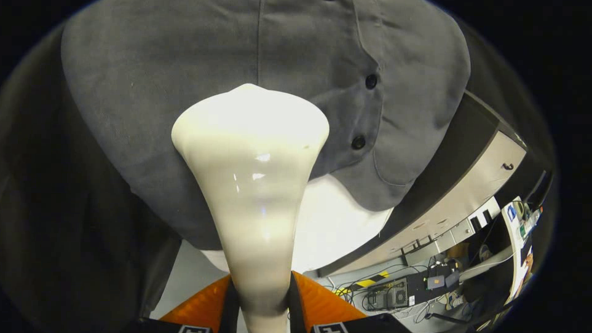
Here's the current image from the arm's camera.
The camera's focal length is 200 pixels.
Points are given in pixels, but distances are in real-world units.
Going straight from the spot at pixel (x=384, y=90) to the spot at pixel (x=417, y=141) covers 0.081 meters.
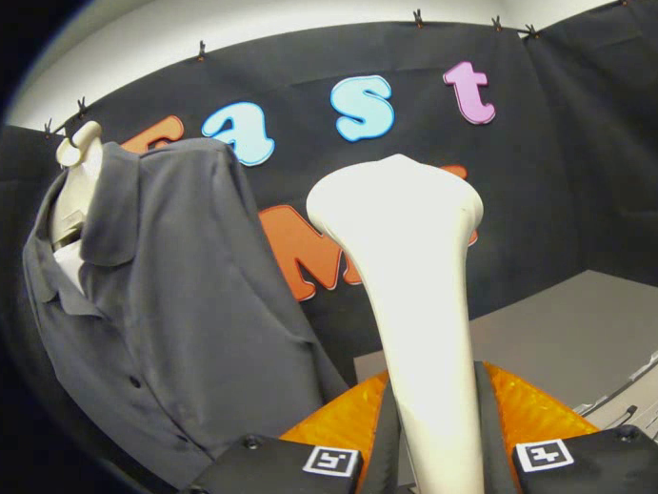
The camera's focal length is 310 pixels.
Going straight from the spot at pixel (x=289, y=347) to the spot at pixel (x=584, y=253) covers 1.426 meters.
